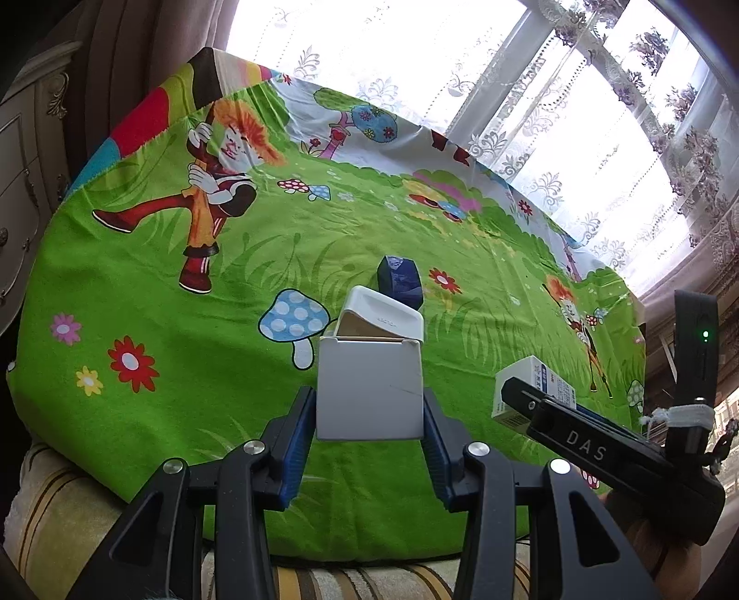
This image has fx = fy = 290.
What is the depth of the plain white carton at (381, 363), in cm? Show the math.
Real size ≈ 3.9 cm
Edges: (316, 363), (421, 363)
Apparent size = 421 − 316 = 105 px
Depth = focal length × real size / apparent size = 290 × 3.9 / 105 = 10.8 cm
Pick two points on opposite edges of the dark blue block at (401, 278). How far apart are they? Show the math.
Real size ≈ 4.4 cm
Edges: (377, 267), (422, 289)
Apparent size = √((422 − 377)² + (289 − 267)²) = 50 px
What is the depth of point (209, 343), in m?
0.162
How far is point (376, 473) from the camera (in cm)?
16.0
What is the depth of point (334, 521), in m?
0.134
